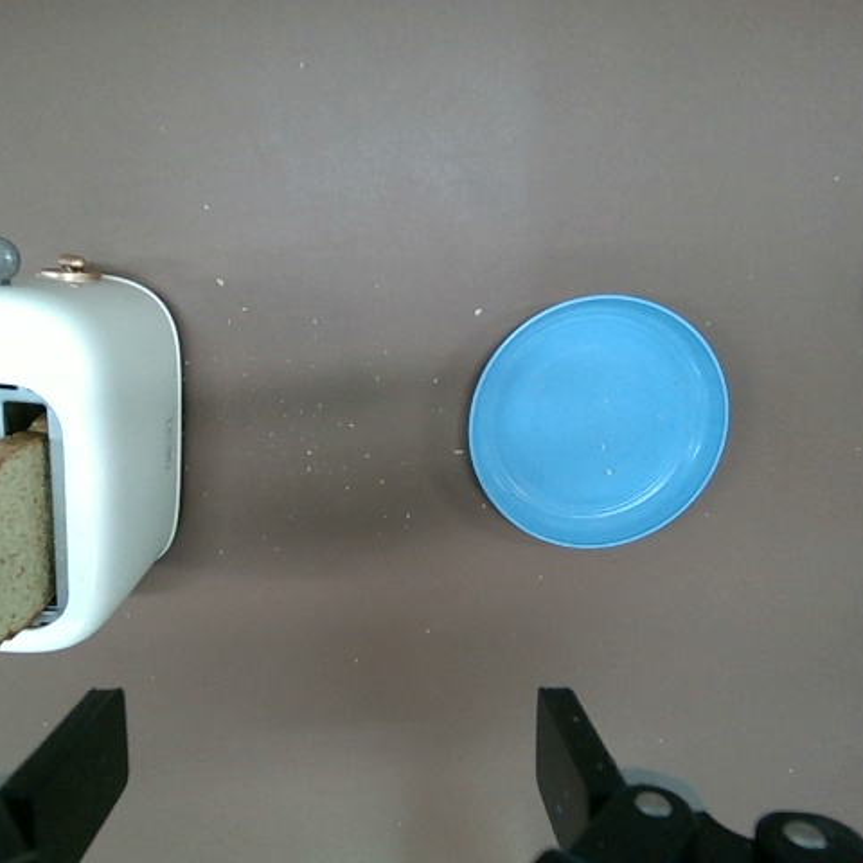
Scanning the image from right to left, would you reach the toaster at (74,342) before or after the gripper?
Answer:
after
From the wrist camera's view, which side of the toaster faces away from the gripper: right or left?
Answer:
left
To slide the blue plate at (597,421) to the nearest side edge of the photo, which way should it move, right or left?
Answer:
right
